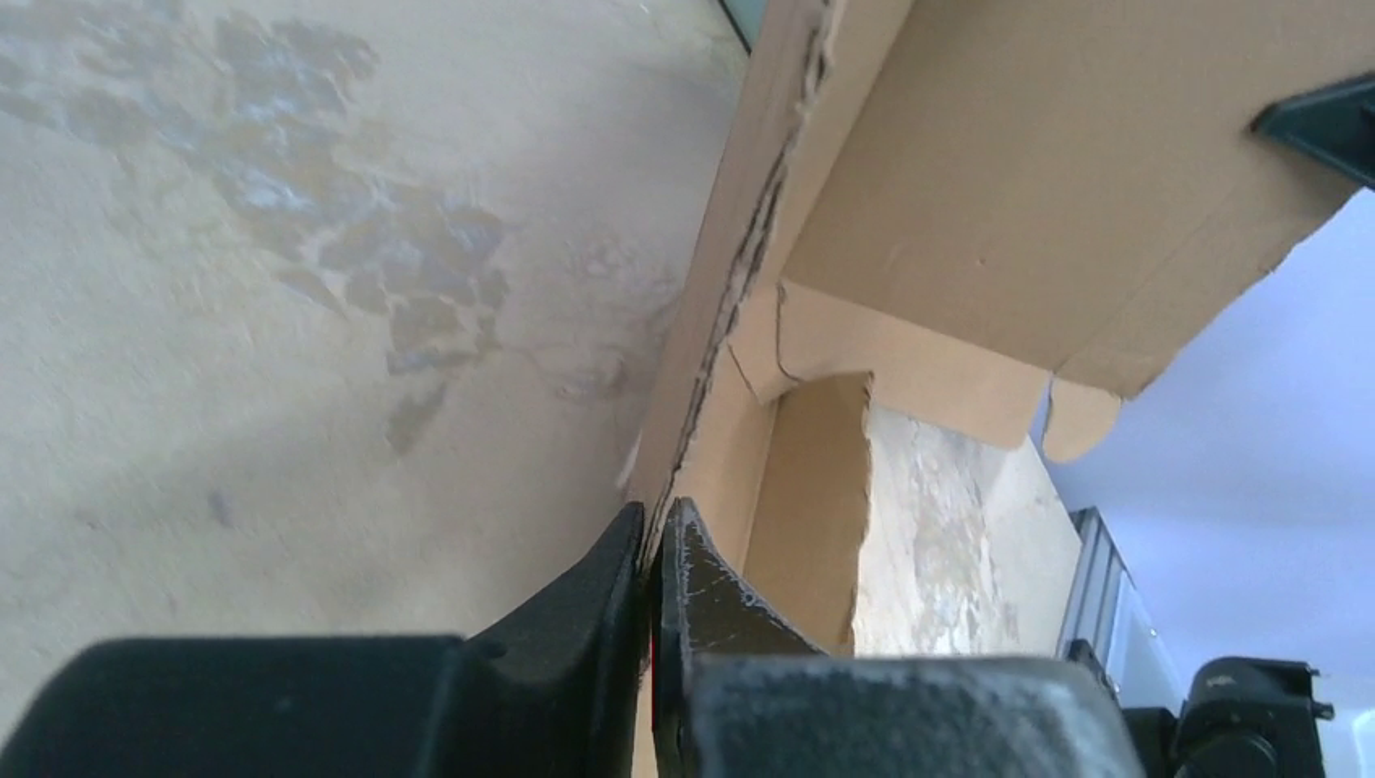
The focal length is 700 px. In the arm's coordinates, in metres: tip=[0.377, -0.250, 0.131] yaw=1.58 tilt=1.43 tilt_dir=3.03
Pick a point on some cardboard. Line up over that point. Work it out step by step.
Cardboard: pixel (1004, 203)
Where the gripper would land: (425, 608)
Gap right in the image ≈ 0.189 m
Gap up in the image ≈ 0.202 m
Image right, in the arm's axes = (cos(yaw), sin(yaw)) = (cos(1.58), sin(1.58)) = (-0.009, 1.000)
Image up, in the arm's axes = (-sin(yaw), cos(yaw)) = (-1.000, -0.009)
Move = gap right · image right + gap up · image up = 0.189 · (-0.009, 1.000) + 0.202 · (-1.000, -0.009) = (-0.204, 0.187) m
New position = tip + move = (0.377, -0.250) + (-0.204, 0.187) = (0.173, -0.063) m
Length of the move = √((-0.204)² + 0.187²) = 0.277 m
Lined up already (within 0.02 m)? 0.277 ≥ 0.02, so no
